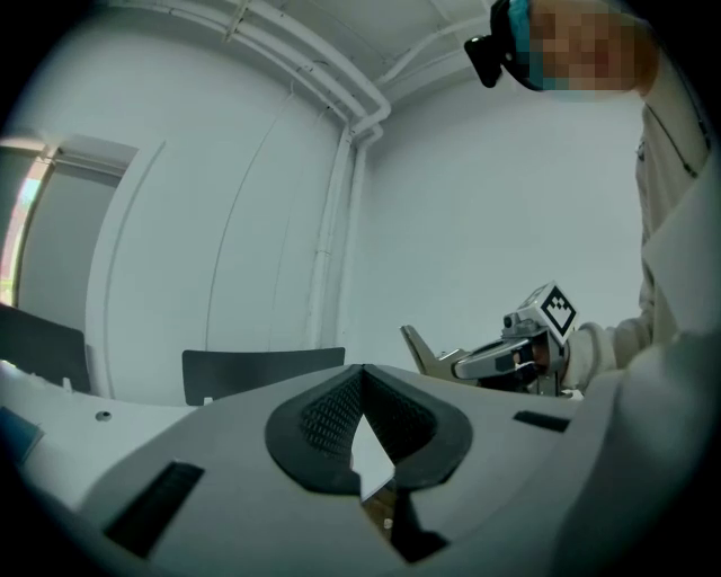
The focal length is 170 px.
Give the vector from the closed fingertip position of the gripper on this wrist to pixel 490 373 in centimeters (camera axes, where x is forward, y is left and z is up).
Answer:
(5.3, -14.7, -5.2)

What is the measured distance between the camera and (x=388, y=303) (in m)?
1.08

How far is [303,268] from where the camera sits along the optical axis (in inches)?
37.37

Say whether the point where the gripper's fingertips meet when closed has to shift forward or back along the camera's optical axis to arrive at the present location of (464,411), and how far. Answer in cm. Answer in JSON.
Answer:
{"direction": "back", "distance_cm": 6.5}

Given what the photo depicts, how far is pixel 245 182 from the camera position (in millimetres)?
685

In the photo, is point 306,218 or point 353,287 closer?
point 306,218

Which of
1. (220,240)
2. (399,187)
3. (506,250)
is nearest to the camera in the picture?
(220,240)

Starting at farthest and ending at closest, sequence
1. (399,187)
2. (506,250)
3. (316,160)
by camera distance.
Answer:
(399,187) → (316,160) → (506,250)

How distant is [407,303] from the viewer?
1.01 meters

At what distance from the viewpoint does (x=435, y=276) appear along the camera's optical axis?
948 mm

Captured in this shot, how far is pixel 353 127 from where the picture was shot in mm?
1107

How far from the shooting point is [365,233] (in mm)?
1282

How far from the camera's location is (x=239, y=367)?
1.871 ft

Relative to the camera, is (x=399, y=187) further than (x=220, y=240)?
Yes

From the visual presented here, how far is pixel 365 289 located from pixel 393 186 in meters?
0.86

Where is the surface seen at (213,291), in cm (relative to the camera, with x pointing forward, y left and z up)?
(60.4, 64.4, -2.2)

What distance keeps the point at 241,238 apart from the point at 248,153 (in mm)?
483

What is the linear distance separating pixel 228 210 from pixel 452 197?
1.28m

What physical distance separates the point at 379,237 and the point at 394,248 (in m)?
0.17

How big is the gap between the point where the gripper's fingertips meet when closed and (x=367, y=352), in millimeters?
1049

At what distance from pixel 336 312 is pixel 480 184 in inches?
49.65

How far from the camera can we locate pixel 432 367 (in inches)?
7.77

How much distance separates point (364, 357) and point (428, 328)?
0.47 m

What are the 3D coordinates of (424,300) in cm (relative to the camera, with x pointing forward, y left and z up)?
(95.7, -36.5, -8.3)

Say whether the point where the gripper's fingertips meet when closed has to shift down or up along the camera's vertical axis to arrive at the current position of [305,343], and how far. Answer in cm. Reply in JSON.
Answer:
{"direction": "down", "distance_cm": 26.6}

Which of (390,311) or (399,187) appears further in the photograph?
(399,187)

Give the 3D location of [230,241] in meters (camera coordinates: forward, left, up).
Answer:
(0.658, 0.603, 0.205)
